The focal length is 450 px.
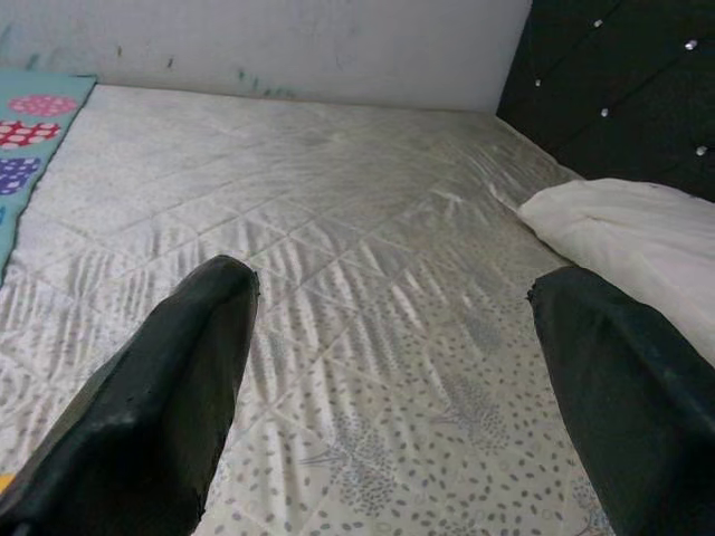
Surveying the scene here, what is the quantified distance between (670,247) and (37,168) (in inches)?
43.91

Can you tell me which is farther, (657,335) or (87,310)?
(87,310)

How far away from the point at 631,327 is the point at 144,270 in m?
0.68

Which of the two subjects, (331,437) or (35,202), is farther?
(35,202)

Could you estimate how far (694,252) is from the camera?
2.262 feet

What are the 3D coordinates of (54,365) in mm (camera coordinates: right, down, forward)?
(-341, 113, 500)

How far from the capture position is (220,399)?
0.260 feet

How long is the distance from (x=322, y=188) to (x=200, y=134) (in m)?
0.35

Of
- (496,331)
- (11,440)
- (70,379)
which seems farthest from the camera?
(496,331)

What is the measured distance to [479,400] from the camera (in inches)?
22.22

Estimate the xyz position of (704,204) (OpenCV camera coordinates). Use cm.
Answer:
(62.8, -11.0, 79.7)

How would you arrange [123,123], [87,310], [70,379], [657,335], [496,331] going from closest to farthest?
[657,335] < [70,379] < [87,310] < [496,331] < [123,123]

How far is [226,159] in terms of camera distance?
0.98m

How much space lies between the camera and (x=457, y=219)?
955mm

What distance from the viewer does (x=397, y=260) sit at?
2.566 ft

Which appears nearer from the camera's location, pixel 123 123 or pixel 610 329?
pixel 610 329

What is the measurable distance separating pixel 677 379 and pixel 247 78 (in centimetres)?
144.8

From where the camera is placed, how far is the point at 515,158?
4.388 ft

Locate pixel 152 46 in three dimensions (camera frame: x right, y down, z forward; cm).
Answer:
(-56.3, -60.6, 122.0)

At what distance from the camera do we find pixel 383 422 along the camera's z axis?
512mm

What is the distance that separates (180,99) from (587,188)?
1.05 meters

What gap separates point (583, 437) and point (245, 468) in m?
0.43

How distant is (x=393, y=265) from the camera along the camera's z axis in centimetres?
77.1
